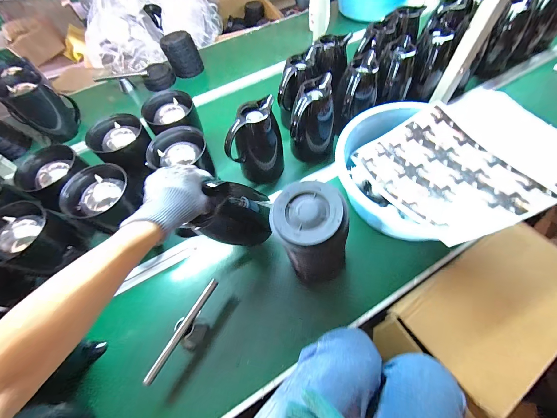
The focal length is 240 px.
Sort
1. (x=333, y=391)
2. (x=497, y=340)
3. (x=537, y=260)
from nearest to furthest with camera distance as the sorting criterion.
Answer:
1. (x=333, y=391)
2. (x=497, y=340)
3. (x=537, y=260)

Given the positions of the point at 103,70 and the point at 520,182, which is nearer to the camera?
the point at 520,182

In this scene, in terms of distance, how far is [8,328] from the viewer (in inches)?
8.94

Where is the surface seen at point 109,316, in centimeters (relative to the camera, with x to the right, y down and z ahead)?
(-36.5, 23.3, 52.8)

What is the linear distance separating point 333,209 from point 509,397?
1.422 ft

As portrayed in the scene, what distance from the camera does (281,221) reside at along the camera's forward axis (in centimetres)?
38.2

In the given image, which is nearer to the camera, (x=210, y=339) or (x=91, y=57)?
(x=210, y=339)

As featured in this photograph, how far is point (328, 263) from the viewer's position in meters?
0.55

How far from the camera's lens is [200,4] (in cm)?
130.9

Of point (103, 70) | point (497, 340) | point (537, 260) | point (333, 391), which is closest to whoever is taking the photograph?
point (333, 391)

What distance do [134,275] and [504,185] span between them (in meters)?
0.83

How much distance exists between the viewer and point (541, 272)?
0.49m

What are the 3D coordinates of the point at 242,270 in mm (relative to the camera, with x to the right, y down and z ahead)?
(-86, 146, 583)

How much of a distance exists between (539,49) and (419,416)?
136.6 cm

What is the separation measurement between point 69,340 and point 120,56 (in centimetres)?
165.6

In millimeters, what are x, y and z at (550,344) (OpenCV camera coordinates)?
(481, 239, 431)

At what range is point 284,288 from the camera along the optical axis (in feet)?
1.82

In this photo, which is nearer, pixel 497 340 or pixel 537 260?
pixel 497 340

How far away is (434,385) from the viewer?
13.13 inches

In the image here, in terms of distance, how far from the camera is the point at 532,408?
67.9cm

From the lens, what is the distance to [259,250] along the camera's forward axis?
60.7cm

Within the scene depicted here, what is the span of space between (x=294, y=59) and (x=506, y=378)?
830 mm

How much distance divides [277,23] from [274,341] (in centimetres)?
134.4
